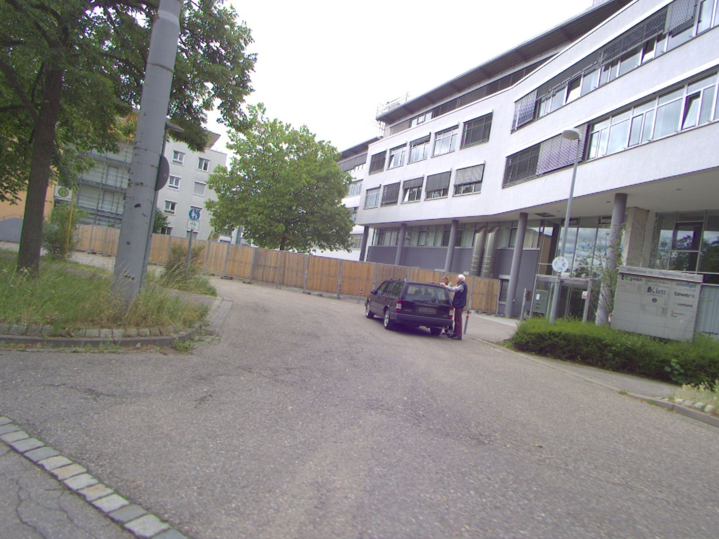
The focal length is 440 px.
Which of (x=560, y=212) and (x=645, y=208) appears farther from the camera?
(x=560, y=212)

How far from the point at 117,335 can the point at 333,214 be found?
29.2 m

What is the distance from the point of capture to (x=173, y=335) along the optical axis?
23.9ft

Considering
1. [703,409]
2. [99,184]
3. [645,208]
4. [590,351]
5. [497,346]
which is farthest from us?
[99,184]

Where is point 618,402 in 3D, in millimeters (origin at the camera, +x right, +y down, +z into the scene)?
(4050, 2009, 6693)

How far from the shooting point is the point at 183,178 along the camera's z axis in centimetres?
5084

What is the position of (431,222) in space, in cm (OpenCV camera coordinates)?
(602, -380, 3671)

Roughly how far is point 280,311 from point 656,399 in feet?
32.4

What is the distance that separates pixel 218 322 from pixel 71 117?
6234 millimetres

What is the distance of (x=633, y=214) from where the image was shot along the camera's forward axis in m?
21.2

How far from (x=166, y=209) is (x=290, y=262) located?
30.0 m

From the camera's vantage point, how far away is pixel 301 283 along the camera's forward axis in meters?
26.0

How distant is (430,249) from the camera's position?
37906mm

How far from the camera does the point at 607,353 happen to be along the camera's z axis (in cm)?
1040

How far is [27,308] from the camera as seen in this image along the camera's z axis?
6658mm

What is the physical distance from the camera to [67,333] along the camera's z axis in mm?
6394

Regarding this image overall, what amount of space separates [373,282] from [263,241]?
1505 centimetres

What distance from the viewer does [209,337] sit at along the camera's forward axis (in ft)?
26.8

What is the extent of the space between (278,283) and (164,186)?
19441 mm

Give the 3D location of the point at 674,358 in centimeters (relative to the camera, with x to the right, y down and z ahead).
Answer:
(709, 192, 958)

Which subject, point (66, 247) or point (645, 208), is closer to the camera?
point (645, 208)

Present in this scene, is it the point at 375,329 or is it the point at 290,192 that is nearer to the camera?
the point at 375,329

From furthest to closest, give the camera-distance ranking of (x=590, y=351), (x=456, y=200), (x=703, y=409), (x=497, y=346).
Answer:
(x=456, y=200), (x=497, y=346), (x=590, y=351), (x=703, y=409)
